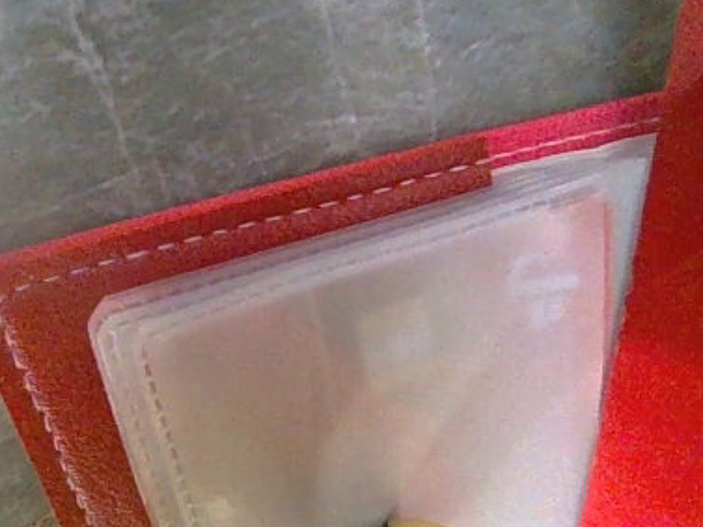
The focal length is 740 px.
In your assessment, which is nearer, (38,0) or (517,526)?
(38,0)

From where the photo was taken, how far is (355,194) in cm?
8.1

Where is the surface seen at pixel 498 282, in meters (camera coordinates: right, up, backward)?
(0.016, -0.002, -0.085)

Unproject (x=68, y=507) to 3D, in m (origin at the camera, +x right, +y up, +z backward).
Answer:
(-0.033, -0.029, -0.081)

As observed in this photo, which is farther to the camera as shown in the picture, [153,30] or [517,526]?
[517,526]

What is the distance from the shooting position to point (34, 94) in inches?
2.74

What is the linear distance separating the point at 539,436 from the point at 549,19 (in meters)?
0.050

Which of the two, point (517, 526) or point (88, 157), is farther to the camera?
point (517, 526)

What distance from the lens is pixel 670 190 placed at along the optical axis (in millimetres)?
87

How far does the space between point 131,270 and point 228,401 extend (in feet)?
0.058

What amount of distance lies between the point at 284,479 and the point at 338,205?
3.2cm

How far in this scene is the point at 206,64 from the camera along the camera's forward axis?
0.241 feet

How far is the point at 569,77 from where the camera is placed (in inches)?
3.36

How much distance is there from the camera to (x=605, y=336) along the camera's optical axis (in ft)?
0.307

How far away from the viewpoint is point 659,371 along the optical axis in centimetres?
9.4

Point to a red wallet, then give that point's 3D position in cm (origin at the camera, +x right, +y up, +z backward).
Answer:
(55,345), at (-3.1, -0.9, -7.4)

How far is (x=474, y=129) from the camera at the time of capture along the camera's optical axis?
85mm
